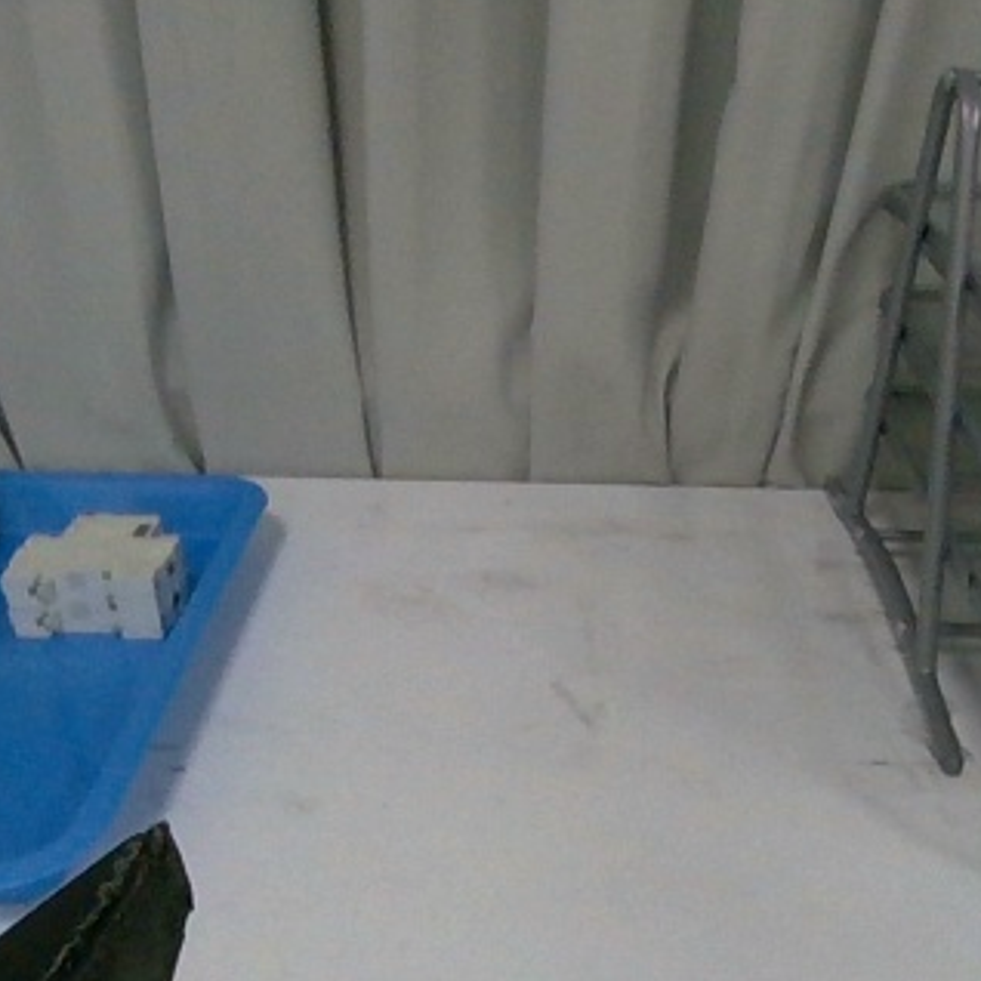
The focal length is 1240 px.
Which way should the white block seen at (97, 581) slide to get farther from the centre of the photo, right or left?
left

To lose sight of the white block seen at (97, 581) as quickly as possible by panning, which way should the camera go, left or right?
right

